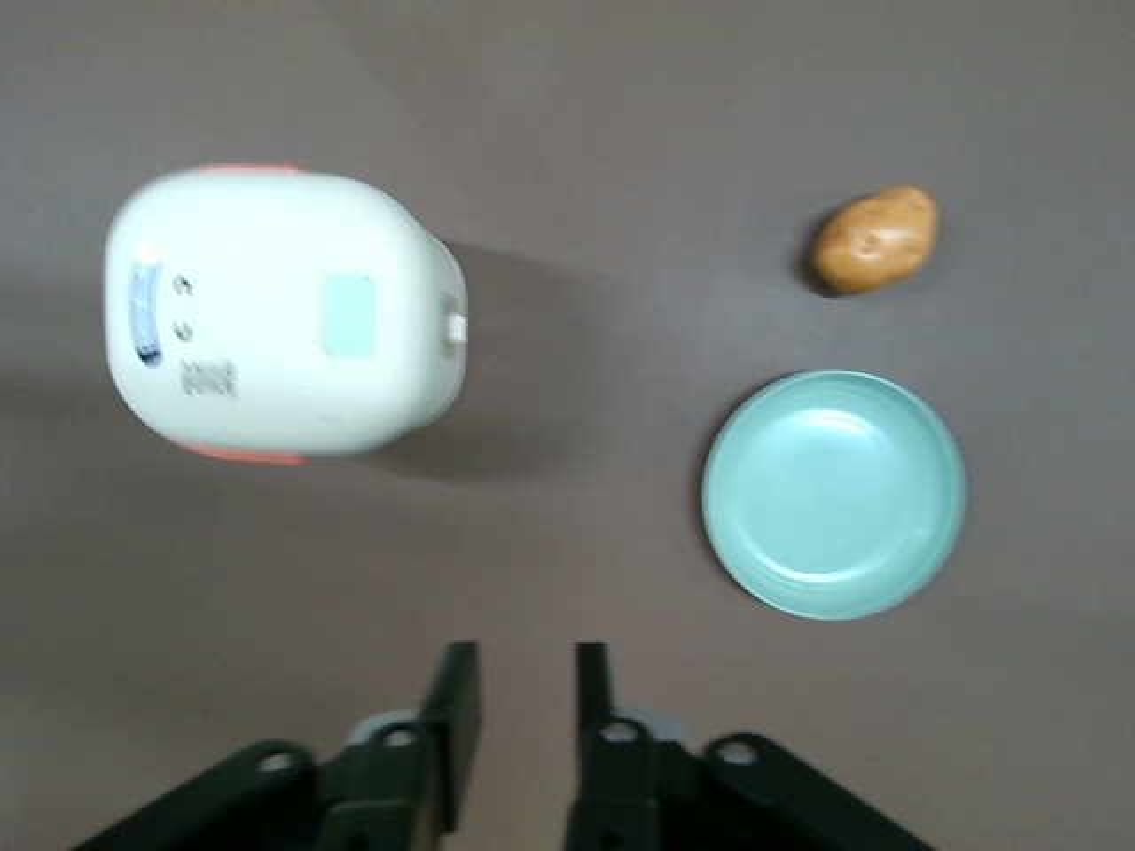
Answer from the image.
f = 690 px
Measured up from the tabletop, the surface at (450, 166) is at 0 millimeters.
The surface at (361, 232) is 180 millimeters above the tabletop.
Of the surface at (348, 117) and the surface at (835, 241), the surface at (348, 117) is lower.
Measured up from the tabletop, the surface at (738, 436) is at 17 millimeters.
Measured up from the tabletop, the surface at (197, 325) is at 184 millimeters.
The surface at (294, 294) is 183 millimeters above the tabletop.
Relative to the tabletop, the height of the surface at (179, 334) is 184 millimeters.
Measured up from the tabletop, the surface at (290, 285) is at 183 millimeters.
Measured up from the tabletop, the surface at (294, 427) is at 173 millimeters.
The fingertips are 407 millimeters off the tabletop.
